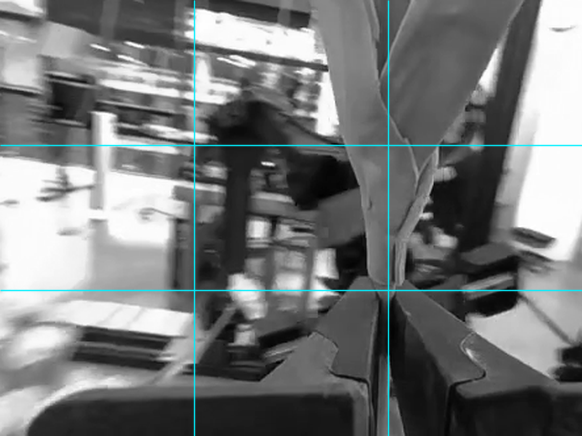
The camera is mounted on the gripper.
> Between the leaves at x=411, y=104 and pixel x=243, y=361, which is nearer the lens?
The leaves at x=411, y=104 is closer.
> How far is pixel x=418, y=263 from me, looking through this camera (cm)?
Around 26.6 cm.
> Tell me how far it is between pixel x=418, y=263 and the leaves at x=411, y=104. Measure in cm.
About 19.6 cm apart.
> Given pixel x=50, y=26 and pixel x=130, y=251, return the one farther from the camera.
Pixel x=50, y=26 is farther.
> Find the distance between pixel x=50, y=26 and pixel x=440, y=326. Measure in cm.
Approximately 496.2 cm.
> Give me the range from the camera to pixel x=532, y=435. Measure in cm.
Maybe 3.5 cm.
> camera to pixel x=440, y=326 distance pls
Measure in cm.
That's 7.4 cm.
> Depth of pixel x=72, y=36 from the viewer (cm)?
Around 418.9 cm.
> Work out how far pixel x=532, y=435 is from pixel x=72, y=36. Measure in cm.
Around 491.3 cm.
